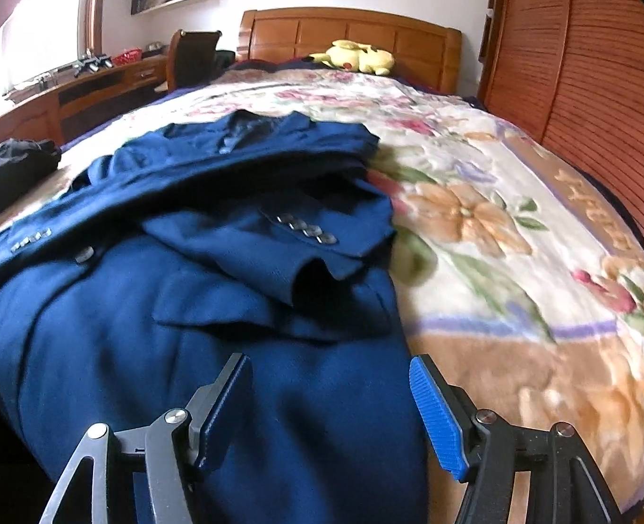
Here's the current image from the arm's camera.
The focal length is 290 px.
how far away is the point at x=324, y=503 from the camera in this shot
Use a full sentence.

The range from the camera to the point at x=324, y=503 is 0.087 meters.

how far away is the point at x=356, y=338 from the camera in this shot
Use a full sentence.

The range from the camera to the point at x=356, y=338 is 0.160 meters.

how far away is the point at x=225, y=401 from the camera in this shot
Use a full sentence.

The range from the camera to the point at x=225, y=401 is 0.076 meters.

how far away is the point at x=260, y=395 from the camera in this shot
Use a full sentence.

The range from the camera to the point at x=260, y=395 is 0.129 meters.

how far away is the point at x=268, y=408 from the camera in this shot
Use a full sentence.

The range from the camera to the point at x=268, y=408 is 0.123 meters.

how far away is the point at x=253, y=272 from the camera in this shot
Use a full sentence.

The range from the camera to the point at x=253, y=272 is 0.164 meters.

